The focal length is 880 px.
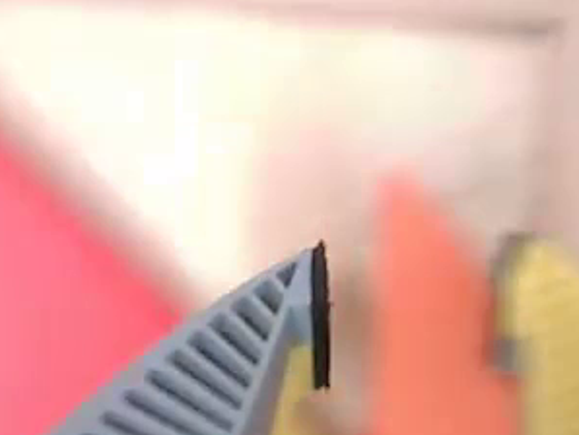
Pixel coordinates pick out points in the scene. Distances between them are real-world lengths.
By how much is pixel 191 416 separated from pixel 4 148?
0.052 meters

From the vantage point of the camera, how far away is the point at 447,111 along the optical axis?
0.135 m

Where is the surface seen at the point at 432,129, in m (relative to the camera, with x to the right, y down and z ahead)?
(0.022, -0.014, 0.135)

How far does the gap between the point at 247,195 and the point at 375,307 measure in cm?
2.7

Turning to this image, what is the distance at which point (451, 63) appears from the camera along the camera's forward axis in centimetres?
13.3

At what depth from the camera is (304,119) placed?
13.2cm

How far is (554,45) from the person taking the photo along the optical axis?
13.3 centimetres

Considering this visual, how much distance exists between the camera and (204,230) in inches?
5.26

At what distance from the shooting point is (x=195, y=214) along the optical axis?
13.3 cm

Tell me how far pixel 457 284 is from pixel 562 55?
3.9 cm

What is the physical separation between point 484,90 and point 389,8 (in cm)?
2.0

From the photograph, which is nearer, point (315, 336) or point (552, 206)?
point (315, 336)

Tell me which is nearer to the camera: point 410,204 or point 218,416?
point 218,416

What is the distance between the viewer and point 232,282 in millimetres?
136

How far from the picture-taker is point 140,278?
131 mm

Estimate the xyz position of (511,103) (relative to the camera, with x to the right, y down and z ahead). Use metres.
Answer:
(0.035, -0.018, 0.136)

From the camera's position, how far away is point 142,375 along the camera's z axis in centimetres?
10.1

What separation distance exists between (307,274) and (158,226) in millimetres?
29

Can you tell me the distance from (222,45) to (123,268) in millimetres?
35

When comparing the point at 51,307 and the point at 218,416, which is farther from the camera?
the point at 51,307

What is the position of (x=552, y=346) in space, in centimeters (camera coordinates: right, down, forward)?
(3.1, 1.5, 10.3)
